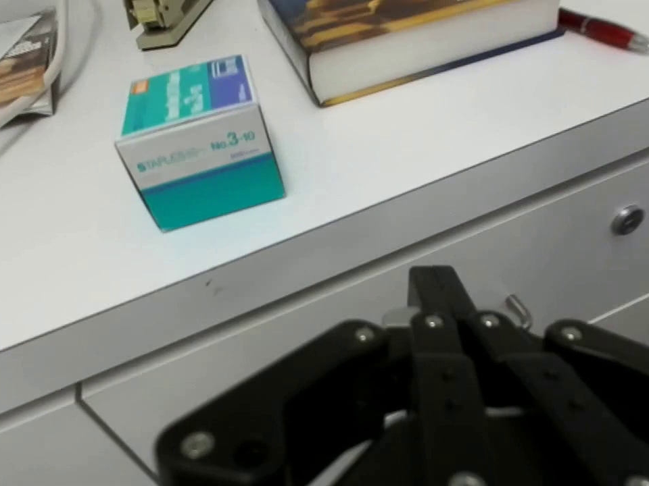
Input: I want to know how far the spot at pixel [210, 121] is from the camera.
Output: 24.2 cm
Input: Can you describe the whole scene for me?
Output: A black gripper is in front of a white cabinet with drawers, a metal handle and a round lock. On the white top are a teal and white box of staples, a thick book, a red pen and part of a stapler. Some printed material and a pale cable are at the upper left.
Input: 50 cm: is the spot at pixel [174, 346] farther than that from the camera? Yes or no?
Output: no
Input: How far does the camera sit from the spot at pixel [57, 47]?
Output: 45.4 cm
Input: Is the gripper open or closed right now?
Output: It looks closed.
Input: From where the camera is, is the round lock near [628, 221] the more distant one compared to the white desk near [376, 148]? Yes or no?
Output: yes
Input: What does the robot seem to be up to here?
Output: Possibly reaching toward a drawer handle.
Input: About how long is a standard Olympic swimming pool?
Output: An Olympic swimming pool is 50 metres long.
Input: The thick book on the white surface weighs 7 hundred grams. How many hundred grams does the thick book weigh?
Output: The thick book weighs 7 hundred grams.
